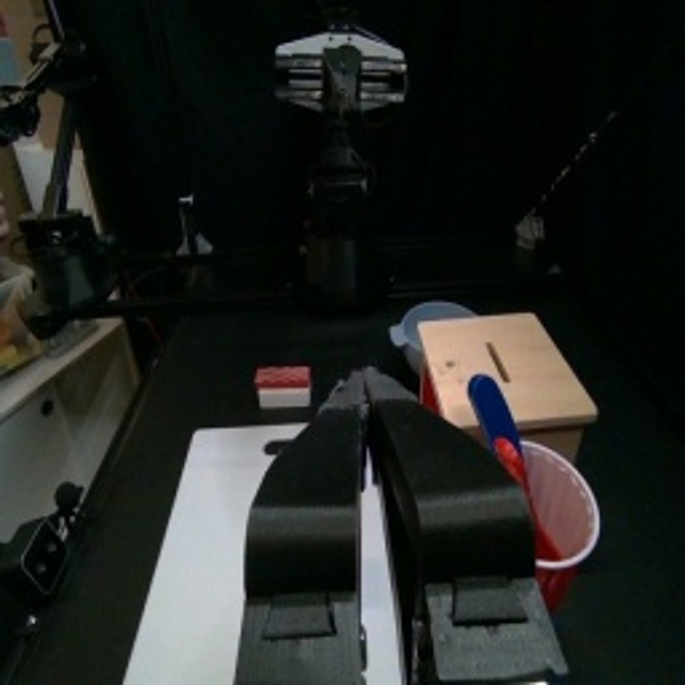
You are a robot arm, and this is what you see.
<question>Which one is more in the foreground, point (651, 169) or point (129, 65)?</question>
<answer>Point (651, 169)</answer>
<question>Which one is more in the foreground, point (477, 362) or point (579, 571)?</question>
<answer>Point (579, 571)</answer>
<question>Which one is more in the foreground, point (258, 250) or point (525, 365)?</question>
<answer>Point (525, 365)</answer>
